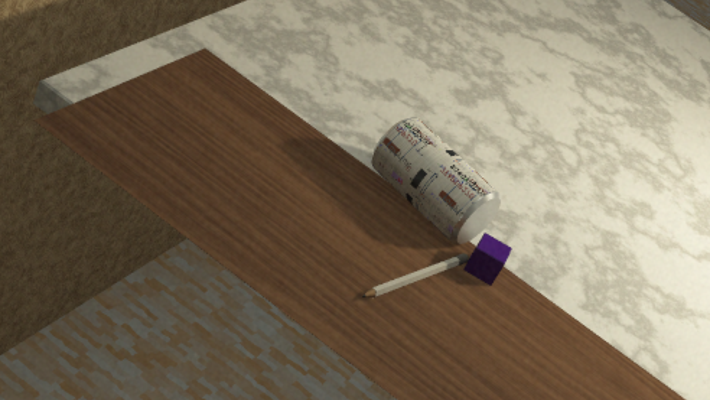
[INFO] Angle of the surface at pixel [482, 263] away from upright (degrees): 0
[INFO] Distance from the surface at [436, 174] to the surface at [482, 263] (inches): 4
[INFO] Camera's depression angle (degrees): 34
